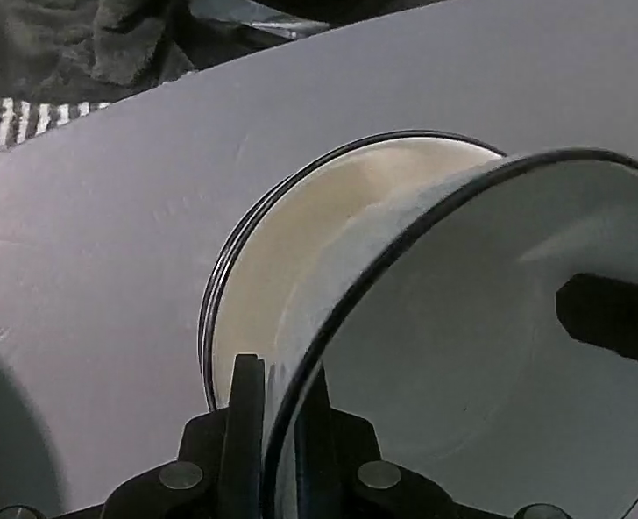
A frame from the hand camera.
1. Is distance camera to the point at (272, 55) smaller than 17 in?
yes
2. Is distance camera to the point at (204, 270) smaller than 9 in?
yes
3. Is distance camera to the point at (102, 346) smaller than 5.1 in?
no
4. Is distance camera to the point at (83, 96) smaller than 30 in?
yes
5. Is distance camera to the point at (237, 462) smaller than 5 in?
yes
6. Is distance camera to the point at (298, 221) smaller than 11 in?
yes
